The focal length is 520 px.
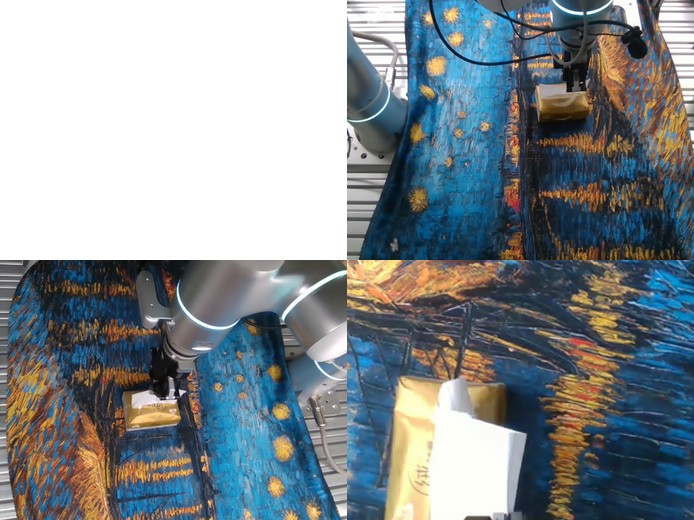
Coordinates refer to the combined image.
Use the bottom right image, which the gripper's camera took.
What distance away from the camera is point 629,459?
468mm

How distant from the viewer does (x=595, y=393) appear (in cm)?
47.1

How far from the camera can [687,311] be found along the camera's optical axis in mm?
462

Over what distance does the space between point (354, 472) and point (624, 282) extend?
30.9cm

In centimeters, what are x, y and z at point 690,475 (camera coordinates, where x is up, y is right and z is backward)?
(-7.6, 15.1, -46.3)

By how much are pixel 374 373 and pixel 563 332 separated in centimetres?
18.2

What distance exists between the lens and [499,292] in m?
0.479

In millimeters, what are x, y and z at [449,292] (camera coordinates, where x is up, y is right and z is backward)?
(92, -67, -484)

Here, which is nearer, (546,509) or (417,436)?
(417,436)

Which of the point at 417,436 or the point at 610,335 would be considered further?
the point at 610,335

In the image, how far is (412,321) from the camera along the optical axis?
487 millimetres

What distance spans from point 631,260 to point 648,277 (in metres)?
0.022

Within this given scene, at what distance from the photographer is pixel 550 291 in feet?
1.558

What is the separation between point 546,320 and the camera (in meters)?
0.475

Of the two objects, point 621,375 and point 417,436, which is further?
point 621,375

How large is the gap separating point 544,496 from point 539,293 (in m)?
0.187

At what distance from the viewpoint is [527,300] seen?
47.7 cm
